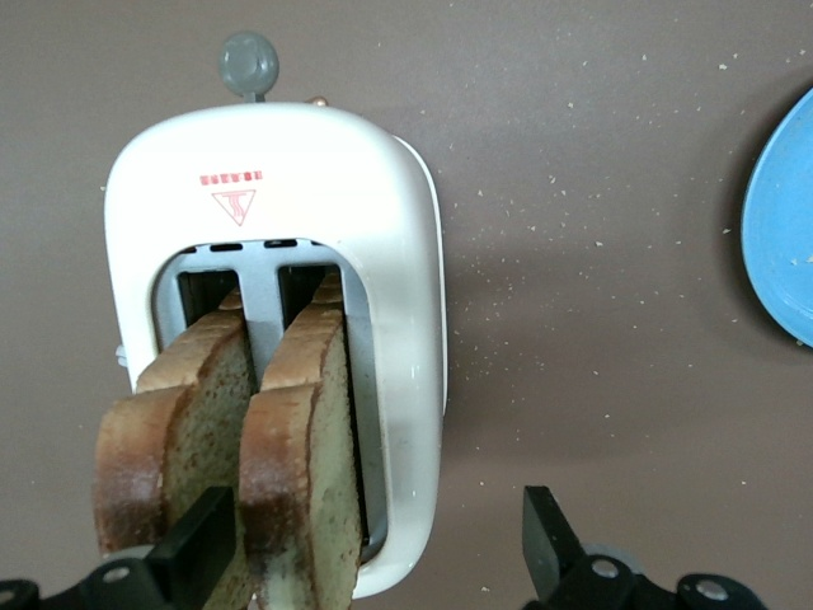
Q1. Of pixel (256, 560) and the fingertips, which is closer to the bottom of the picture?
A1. Pixel (256, 560)

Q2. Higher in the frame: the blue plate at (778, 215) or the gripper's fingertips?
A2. The blue plate at (778, 215)

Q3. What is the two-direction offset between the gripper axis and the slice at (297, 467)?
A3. 2.0 cm to the left and 2.3 cm up

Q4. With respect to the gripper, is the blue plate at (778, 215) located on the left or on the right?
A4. Right

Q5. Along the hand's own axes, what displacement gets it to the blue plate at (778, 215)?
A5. 24.6 cm to the right, 11.0 cm up and 15.9 cm forward

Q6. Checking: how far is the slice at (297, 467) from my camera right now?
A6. 13.2 cm

